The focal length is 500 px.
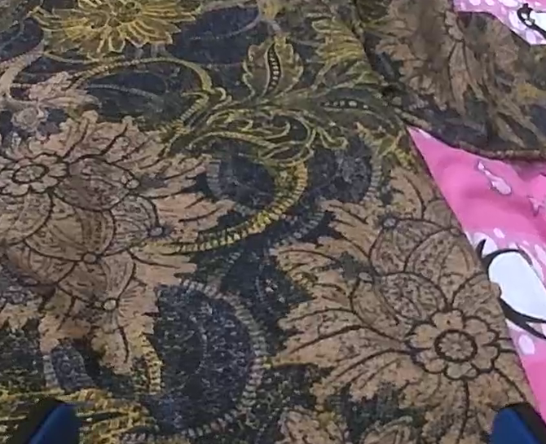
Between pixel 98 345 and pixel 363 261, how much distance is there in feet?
0.351

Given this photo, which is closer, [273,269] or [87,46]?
[273,269]

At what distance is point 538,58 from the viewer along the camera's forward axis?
30.4 cm

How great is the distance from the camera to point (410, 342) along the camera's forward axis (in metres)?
0.173

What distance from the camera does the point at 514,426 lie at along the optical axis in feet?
0.302

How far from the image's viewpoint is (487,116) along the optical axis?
0.891ft

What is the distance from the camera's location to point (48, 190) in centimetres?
20.2

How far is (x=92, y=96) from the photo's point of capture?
0.248 m

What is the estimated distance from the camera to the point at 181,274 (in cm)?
18.5

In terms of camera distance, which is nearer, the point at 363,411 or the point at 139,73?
the point at 363,411

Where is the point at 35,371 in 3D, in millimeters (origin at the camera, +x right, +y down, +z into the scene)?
(-79, 48, 147)

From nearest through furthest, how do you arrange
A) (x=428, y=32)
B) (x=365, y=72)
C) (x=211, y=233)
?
(x=211, y=233) < (x=365, y=72) < (x=428, y=32)

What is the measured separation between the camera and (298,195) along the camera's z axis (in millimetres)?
217

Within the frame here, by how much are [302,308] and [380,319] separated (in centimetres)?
2.9

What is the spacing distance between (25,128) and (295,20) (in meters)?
0.182

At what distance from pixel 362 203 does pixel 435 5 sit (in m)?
0.172

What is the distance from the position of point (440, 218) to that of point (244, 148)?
96mm

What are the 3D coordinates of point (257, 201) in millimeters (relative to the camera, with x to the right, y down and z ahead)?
(-6, -9, 212)

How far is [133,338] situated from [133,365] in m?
0.011

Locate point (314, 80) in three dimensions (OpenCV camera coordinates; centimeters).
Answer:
(2.3, -8.0, 27.2)

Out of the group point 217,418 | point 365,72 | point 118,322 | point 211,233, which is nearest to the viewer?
point 217,418

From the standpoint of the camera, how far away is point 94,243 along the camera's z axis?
195 millimetres

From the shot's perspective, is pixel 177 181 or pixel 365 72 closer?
pixel 177 181
